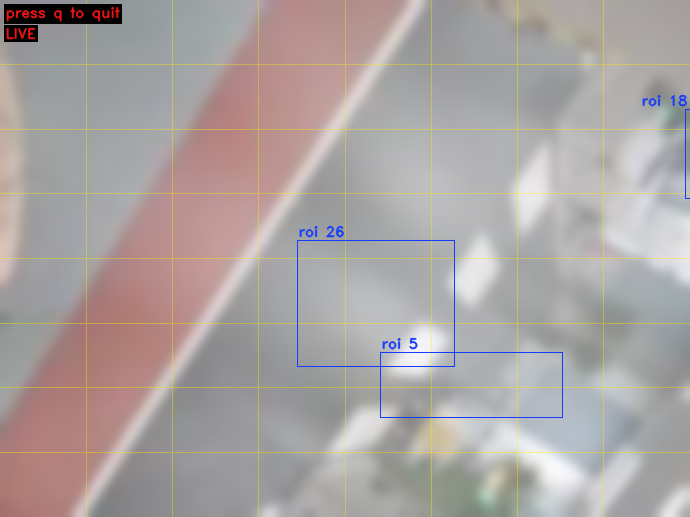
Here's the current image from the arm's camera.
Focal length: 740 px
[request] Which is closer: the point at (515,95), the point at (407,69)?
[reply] point at (407,69)
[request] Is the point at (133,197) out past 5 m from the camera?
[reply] No
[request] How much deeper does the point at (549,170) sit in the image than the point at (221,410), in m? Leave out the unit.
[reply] 3.68
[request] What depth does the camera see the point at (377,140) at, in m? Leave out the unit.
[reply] 3.48
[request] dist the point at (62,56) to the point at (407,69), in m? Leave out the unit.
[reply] 1.95
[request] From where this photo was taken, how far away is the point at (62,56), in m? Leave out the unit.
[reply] 1.62
